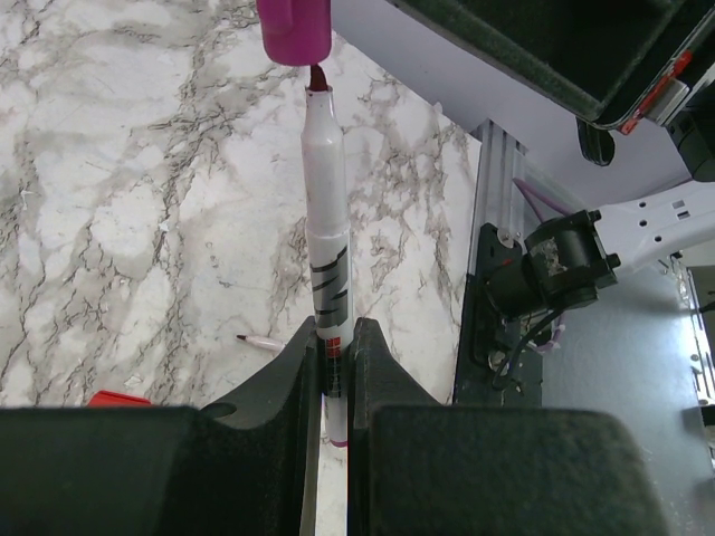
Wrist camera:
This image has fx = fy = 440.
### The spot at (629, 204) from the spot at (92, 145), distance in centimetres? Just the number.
46.2

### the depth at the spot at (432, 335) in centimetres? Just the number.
45.6

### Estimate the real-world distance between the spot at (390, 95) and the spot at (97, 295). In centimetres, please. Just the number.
43.8

